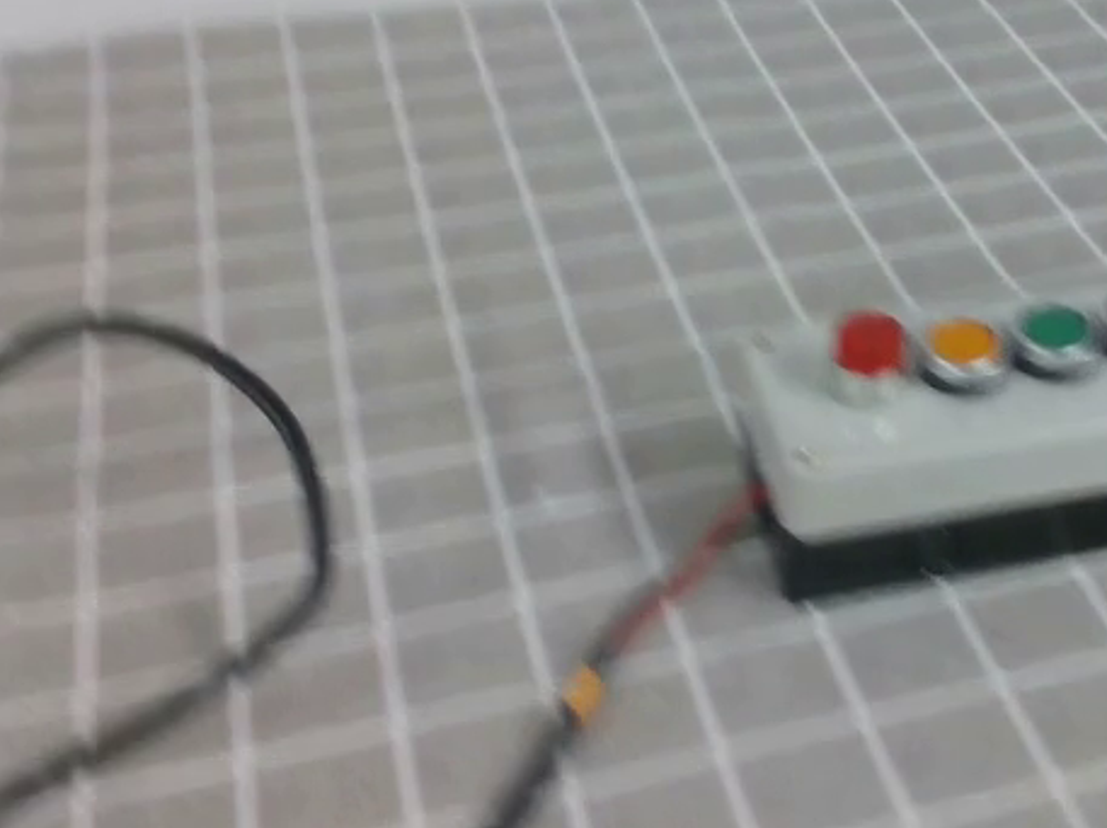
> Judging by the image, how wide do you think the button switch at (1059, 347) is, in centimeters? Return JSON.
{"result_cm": 2.7}
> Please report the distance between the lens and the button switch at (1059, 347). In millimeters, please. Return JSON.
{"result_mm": 486}
